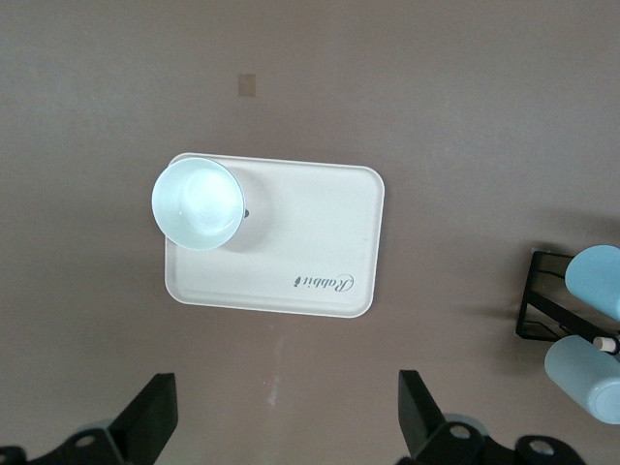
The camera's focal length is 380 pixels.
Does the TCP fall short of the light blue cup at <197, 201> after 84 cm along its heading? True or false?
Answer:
False
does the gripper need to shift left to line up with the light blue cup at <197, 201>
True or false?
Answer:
True
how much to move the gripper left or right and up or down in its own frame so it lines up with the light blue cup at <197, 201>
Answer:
Left: 15.2 cm and up: 8.0 cm
